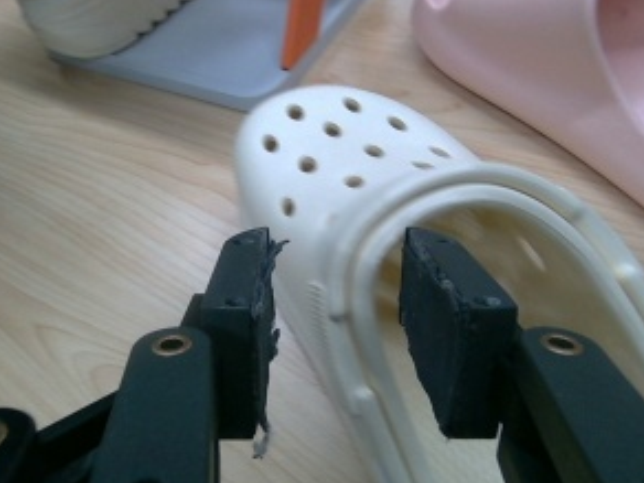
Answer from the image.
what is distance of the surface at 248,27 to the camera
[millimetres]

345 millimetres

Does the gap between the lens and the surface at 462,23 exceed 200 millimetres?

Yes

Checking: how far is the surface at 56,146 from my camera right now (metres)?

0.323 metres

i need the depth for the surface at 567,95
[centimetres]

23.1 centimetres

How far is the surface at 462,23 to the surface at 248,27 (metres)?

0.158 metres

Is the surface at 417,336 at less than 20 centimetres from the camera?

Yes

